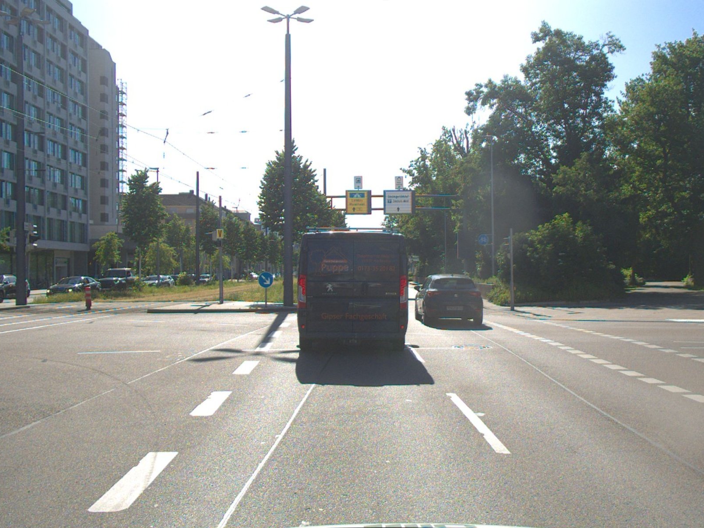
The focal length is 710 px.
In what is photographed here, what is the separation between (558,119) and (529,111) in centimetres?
575

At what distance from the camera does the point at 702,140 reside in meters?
49.0

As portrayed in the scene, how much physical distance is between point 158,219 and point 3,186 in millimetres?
32426

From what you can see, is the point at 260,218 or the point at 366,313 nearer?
the point at 366,313

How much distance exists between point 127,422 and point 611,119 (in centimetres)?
4876

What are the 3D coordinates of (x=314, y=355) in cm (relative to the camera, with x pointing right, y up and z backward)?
(-65, -153, -1251)

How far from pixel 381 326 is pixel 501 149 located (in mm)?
37991

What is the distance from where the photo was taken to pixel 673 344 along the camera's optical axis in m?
14.0

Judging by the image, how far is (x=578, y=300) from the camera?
110ft

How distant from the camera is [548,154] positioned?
178ft

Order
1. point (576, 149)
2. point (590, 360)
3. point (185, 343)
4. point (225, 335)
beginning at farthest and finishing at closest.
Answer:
1. point (576, 149)
2. point (225, 335)
3. point (185, 343)
4. point (590, 360)

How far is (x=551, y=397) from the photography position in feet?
27.9

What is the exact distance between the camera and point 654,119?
2284 inches

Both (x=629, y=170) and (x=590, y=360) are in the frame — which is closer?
(x=590, y=360)

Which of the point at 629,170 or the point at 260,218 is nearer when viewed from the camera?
the point at 260,218

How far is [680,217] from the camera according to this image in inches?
2139

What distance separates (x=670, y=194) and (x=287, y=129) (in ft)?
112

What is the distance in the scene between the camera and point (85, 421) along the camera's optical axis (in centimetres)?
709

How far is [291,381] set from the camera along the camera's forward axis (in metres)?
9.66

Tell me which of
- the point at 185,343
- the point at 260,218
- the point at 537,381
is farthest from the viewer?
the point at 260,218

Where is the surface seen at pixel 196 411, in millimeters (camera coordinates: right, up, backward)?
(-1648, -1498, -7645)

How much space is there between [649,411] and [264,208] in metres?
30.2

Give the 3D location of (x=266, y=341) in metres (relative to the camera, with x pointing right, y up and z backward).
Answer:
(-1.79, -1.55, -15.01)
